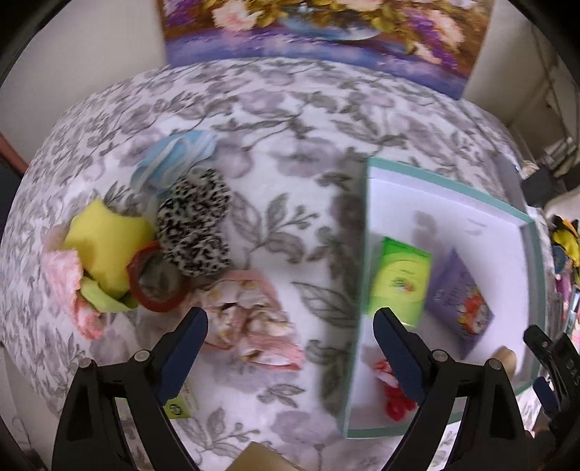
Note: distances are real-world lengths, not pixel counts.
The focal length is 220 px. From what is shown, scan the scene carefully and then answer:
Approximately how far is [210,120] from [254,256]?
0.617ft

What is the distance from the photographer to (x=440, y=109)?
0.26m

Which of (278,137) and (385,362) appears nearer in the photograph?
(385,362)

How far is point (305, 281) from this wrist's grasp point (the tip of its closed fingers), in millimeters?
50

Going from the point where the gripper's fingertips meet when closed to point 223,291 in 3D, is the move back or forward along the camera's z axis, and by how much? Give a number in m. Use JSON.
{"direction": "forward", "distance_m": 0.020}

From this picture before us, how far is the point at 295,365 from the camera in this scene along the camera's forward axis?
12.2 centimetres

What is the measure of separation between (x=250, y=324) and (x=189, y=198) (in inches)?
4.13

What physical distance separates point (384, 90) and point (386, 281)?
0.30m

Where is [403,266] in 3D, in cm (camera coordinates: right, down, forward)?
(8.7, 1.4, 15.4)

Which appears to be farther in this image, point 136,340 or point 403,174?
point 403,174

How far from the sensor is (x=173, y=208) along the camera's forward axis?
0.15m

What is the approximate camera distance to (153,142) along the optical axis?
22.6 centimetres

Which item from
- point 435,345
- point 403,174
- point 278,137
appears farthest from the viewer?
point 278,137

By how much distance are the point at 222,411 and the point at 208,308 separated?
0.09m

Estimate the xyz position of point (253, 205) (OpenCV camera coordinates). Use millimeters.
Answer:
(-32, -39, 197)

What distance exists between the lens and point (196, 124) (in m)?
0.23

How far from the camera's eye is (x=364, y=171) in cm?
21.0

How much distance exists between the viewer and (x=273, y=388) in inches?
5.97

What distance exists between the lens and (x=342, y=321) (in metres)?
0.17

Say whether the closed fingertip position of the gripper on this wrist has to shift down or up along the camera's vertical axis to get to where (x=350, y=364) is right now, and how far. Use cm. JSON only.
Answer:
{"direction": "down", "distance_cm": 5.1}

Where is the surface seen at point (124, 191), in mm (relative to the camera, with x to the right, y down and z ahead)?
(-197, -68, 205)

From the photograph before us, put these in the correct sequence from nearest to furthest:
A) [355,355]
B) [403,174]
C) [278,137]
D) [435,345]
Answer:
[355,355]
[435,345]
[403,174]
[278,137]

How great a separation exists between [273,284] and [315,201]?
8.3 centimetres

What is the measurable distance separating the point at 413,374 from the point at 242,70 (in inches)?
16.53

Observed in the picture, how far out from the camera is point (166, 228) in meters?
0.14

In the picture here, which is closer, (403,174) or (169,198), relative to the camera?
(169,198)

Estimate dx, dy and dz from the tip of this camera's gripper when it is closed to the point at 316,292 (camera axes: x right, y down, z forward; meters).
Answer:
(0.022, 0.000, 0.045)
